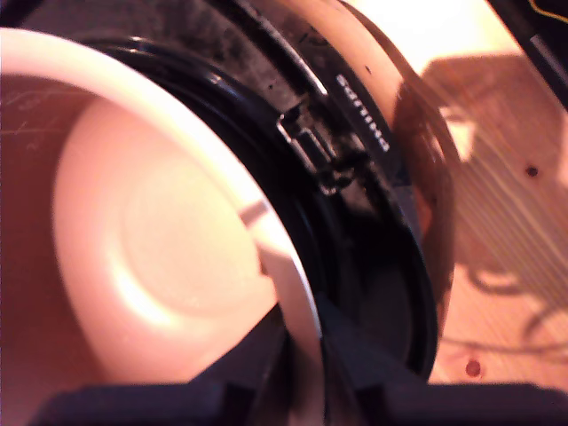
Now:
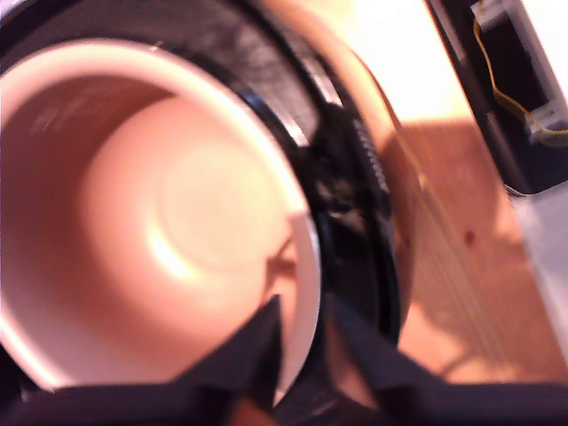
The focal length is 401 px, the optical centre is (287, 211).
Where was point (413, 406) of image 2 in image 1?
on the gripper
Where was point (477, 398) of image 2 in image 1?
on the gripper
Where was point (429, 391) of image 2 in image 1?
on the gripper
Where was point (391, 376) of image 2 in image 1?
on the gripper
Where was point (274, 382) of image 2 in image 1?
on the gripper
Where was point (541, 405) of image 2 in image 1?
on the gripper
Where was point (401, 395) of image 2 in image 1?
on the gripper
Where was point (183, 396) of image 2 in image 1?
on the gripper
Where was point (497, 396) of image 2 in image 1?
on the gripper
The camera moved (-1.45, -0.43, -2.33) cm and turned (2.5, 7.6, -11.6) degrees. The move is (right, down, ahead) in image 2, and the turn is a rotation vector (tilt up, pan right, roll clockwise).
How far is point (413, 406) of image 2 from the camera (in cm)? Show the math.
In image 1: it moves with the camera, so can't triangulate
Estimated depth ~ 5.5 cm
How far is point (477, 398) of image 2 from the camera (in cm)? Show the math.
In image 1: it moves with the camera, so can't triangulate
Estimated depth ~ 5.4 cm
